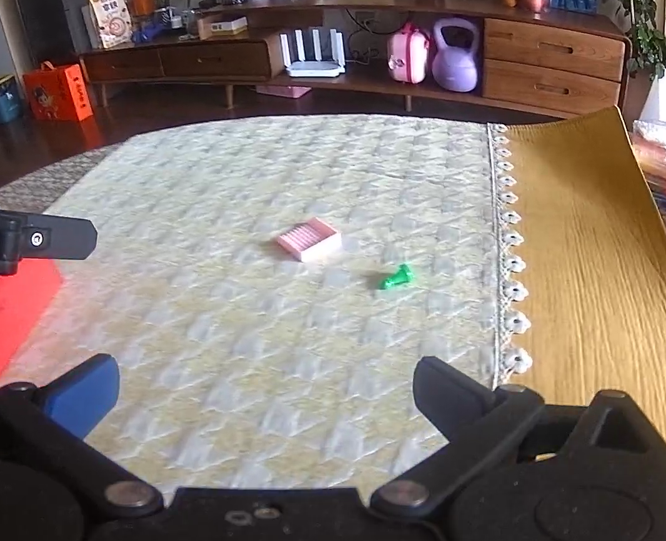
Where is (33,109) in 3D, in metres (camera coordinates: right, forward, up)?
(-1.742, 2.215, 0.956)

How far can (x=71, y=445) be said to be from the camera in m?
0.062

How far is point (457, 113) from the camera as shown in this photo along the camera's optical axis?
1.633 metres

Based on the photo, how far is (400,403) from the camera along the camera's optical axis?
28.7cm

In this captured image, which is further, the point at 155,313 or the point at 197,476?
the point at 155,313

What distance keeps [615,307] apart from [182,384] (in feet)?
1.120

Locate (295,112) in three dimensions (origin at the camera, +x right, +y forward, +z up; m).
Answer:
(-0.148, 1.901, 0.669)

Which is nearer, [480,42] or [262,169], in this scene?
[262,169]

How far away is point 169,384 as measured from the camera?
0.304m

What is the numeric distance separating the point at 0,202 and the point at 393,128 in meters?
0.566

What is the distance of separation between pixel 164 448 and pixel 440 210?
32.4 cm

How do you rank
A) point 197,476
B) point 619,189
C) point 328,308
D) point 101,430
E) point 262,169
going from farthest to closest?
1. point 262,169
2. point 619,189
3. point 328,308
4. point 101,430
5. point 197,476

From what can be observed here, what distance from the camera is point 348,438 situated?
270mm

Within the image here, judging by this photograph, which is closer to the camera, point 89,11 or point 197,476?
point 197,476

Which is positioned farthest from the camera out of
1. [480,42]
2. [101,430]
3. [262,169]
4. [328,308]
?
[480,42]

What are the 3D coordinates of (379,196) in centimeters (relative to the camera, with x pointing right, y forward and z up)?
(4.8, 47.0, 7.5)

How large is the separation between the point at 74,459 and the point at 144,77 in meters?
2.328

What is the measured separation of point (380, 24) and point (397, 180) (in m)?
1.610

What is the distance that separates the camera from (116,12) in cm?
193.7

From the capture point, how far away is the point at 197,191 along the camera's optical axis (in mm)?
501

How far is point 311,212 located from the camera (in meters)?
0.457

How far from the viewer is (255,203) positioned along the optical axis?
1.556 feet

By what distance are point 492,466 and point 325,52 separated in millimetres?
1971
